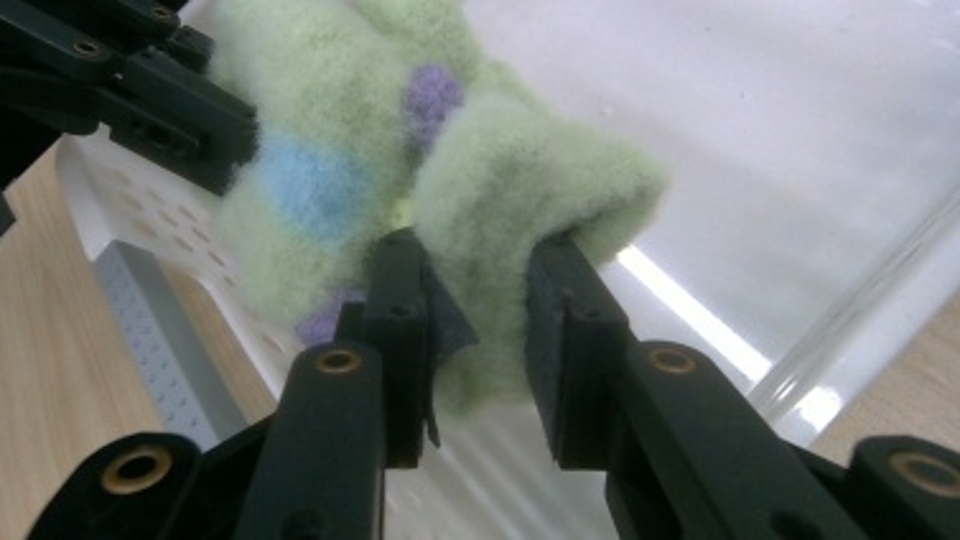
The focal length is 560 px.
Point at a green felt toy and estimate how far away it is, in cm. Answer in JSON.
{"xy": [403, 123], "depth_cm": 9.5}
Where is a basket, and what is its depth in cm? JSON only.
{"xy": [752, 49], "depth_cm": 19.4}
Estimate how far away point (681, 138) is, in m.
0.19
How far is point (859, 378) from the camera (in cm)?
7.9
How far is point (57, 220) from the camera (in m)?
0.32
